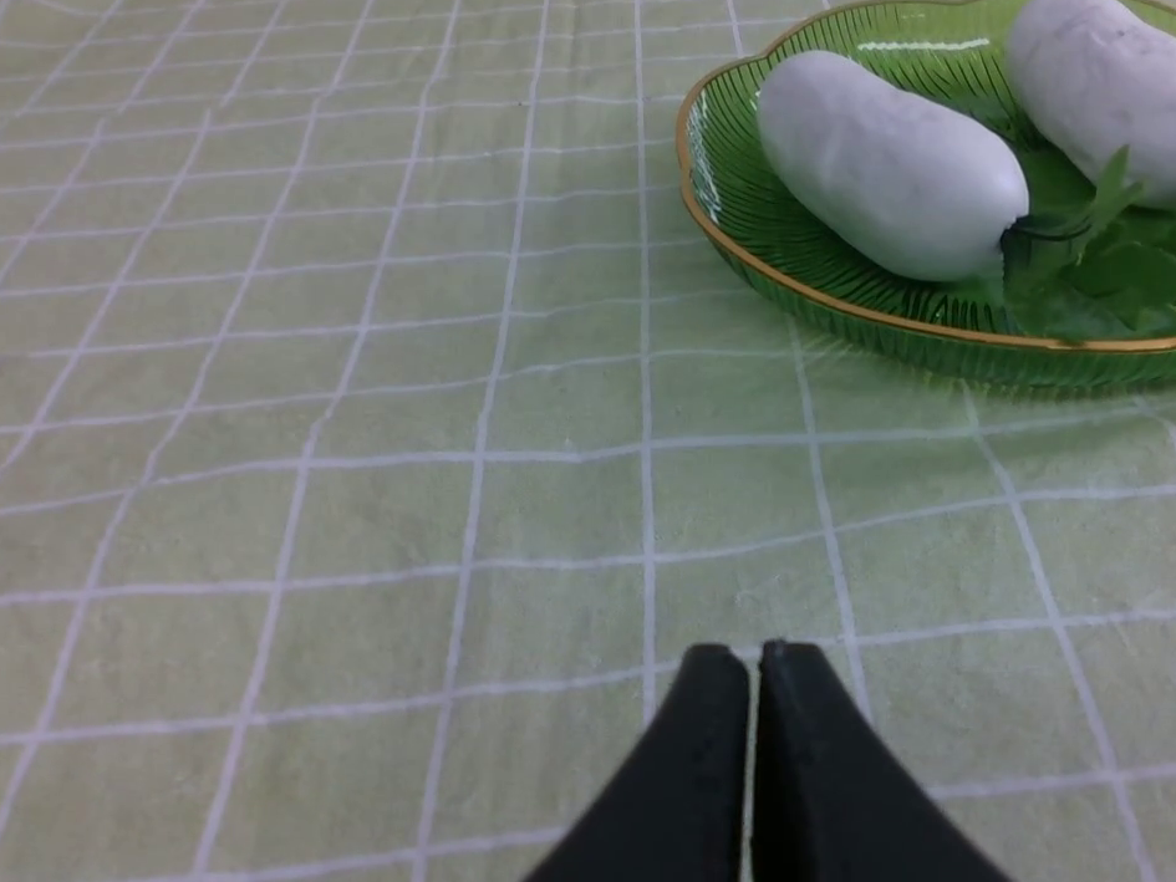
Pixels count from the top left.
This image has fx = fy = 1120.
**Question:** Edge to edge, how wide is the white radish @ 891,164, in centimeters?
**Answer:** 5 cm

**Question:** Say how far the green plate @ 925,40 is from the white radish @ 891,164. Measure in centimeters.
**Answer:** 13 cm

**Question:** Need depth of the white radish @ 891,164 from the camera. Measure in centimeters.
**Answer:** 35 cm

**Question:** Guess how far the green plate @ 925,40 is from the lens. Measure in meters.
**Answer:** 0.45 m

